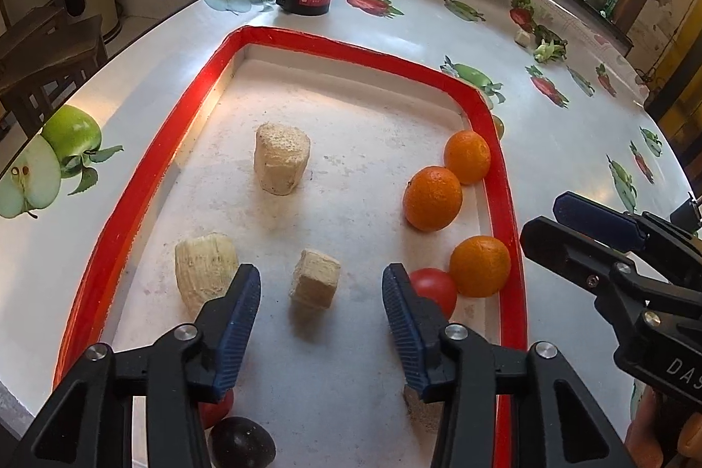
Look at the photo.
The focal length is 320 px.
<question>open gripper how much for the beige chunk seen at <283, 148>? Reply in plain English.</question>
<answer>The real-world width of the beige chunk seen at <283, 148> is close to 28 millimetres.</answer>
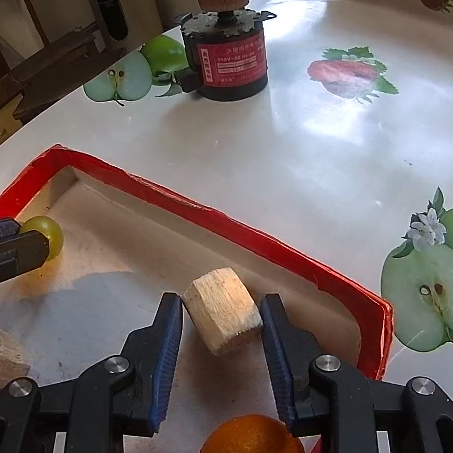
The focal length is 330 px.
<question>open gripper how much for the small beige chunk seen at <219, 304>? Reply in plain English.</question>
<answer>The real-world width of the small beige chunk seen at <219, 304> is close to 23 millimetres.</answer>
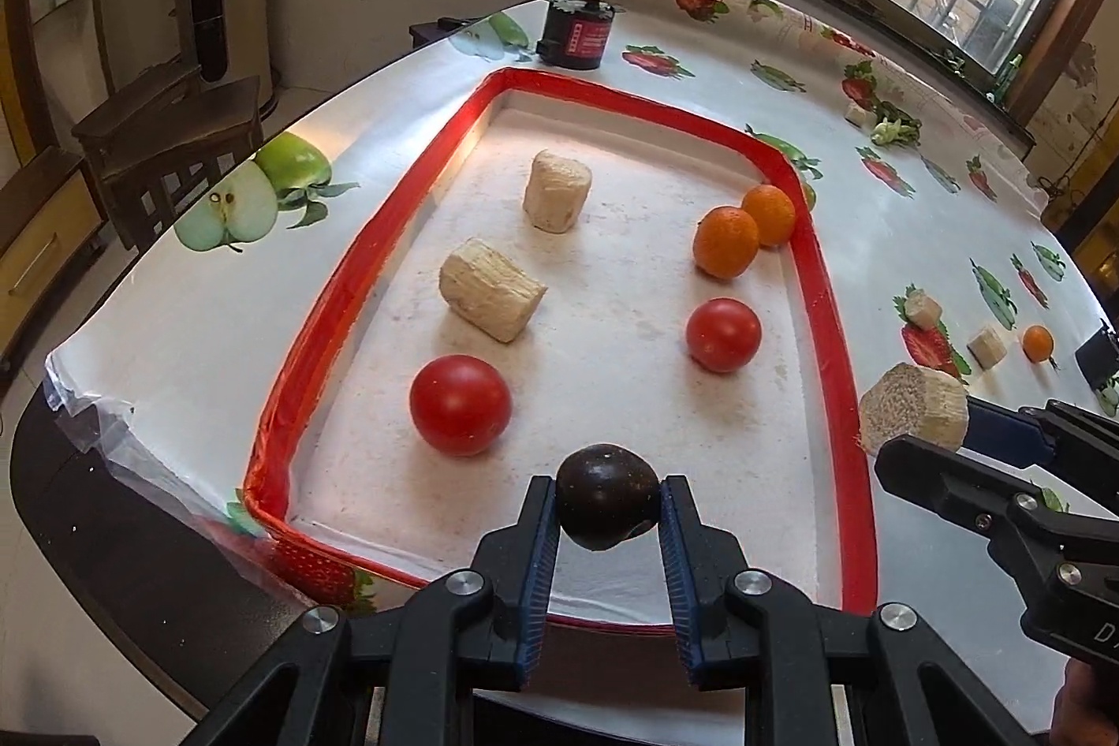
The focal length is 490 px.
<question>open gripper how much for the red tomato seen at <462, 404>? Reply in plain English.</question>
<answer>The real-world width of the red tomato seen at <462, 404> is close to 31 millimetres.</answer>
